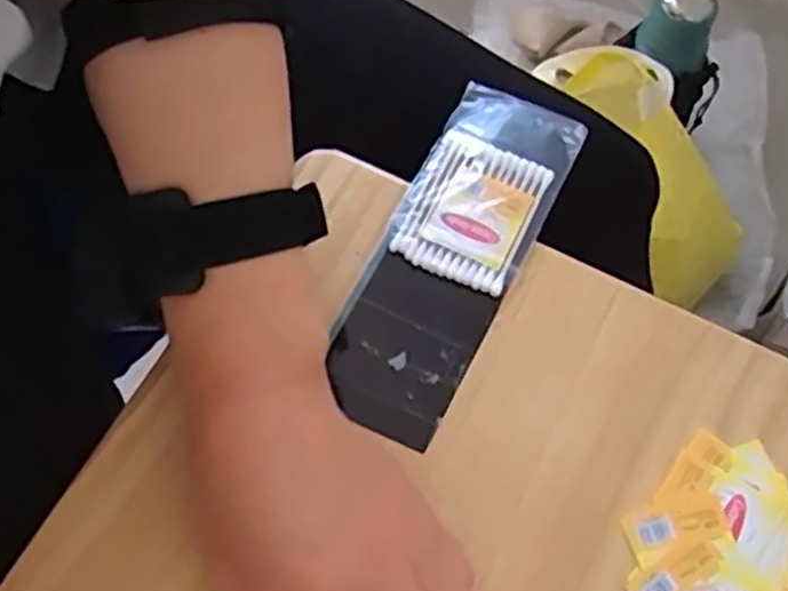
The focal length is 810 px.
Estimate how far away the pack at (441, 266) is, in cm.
37.1
